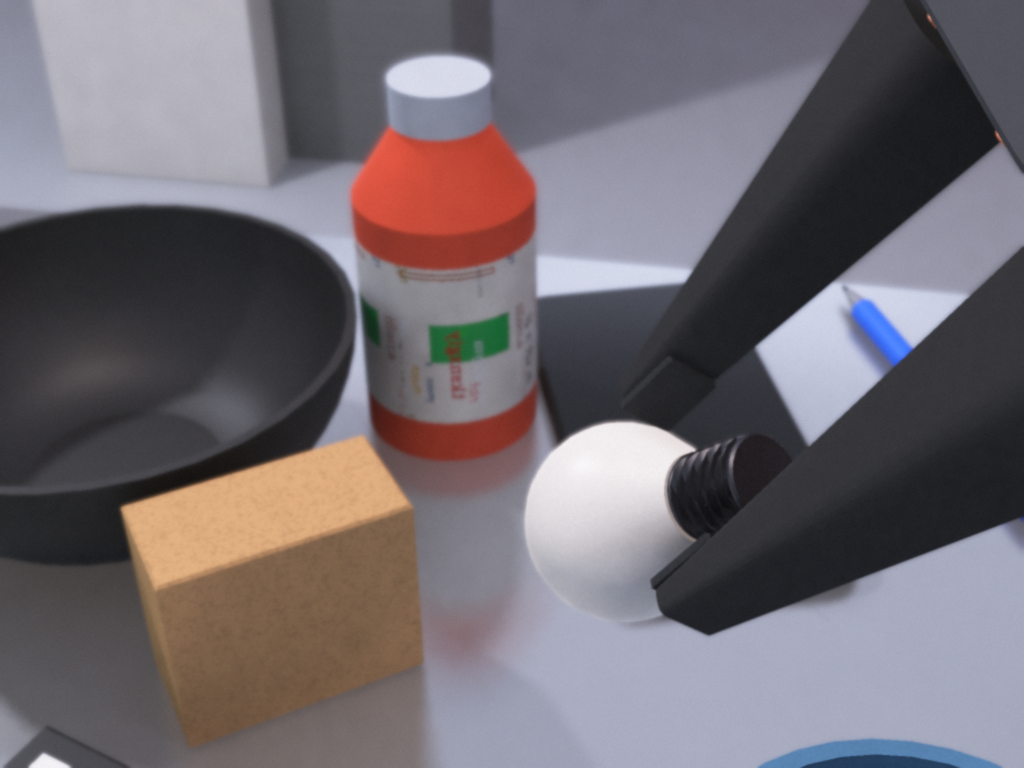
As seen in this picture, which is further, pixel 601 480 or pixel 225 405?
pixel 225 405

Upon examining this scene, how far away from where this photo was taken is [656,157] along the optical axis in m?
2.277

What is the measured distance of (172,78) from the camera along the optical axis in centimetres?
212.5

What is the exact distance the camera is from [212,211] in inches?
18.27

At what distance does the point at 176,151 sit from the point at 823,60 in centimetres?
119.5

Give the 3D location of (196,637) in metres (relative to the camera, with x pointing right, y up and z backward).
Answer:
(-0.075, -0.060, -0.332)

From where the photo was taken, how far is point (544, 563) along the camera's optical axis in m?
0.262

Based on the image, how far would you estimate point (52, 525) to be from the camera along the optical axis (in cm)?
35.3

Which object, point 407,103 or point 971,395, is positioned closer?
point 971,395

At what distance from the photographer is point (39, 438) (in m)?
0.449

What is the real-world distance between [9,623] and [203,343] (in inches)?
4.77

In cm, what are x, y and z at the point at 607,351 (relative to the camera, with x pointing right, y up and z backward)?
(3.3, 1.1, -48.0)

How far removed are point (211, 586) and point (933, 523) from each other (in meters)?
0.181

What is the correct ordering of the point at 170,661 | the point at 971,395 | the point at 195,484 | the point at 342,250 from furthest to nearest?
the point at 342,250, the point at 195,484, the point at 170,661, the point at 971,395

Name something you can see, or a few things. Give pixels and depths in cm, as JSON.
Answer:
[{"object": "box", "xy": [277, 586], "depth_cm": 33.5}, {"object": "bulb", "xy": [635, 510], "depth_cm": 25.0}]

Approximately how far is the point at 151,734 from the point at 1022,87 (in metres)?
0.265

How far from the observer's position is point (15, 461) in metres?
0.440

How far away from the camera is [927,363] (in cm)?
20.0
